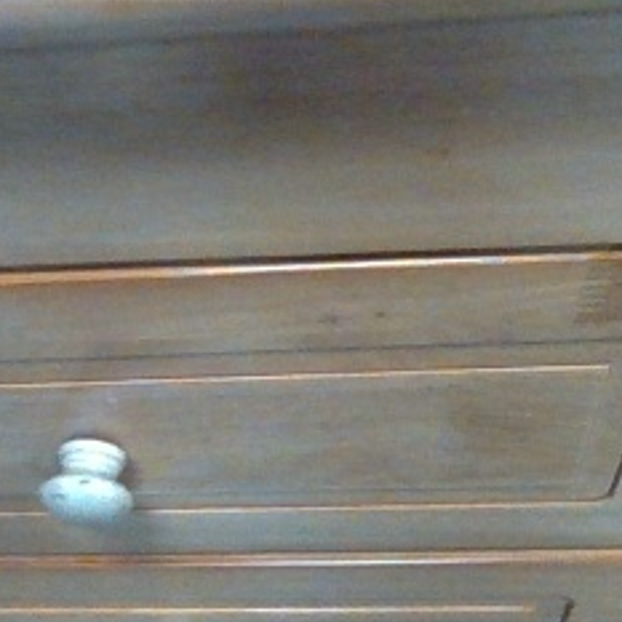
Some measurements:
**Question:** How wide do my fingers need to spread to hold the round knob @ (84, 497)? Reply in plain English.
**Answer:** It measures about 1.8 cm.

